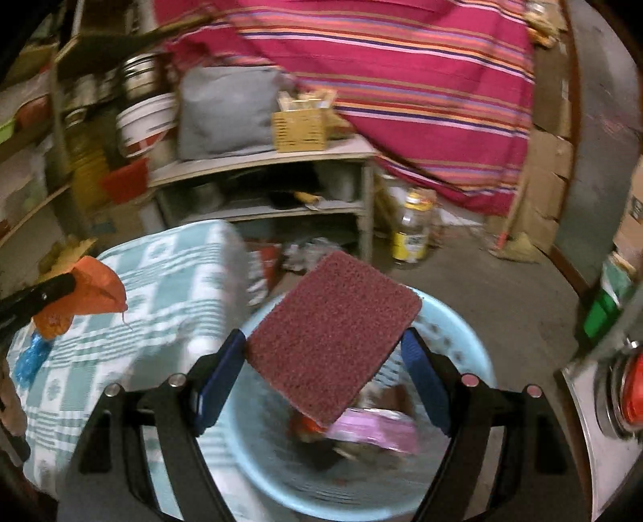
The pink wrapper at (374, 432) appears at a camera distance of 0.260 metres.
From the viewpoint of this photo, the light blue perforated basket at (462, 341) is 0.216 metres away.
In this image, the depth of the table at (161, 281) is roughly 0.345 metres.
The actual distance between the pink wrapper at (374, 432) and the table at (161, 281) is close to 0.390 metres.
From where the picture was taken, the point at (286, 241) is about 1.012 metres away.
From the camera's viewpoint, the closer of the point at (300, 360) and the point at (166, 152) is the point at (300, 360).
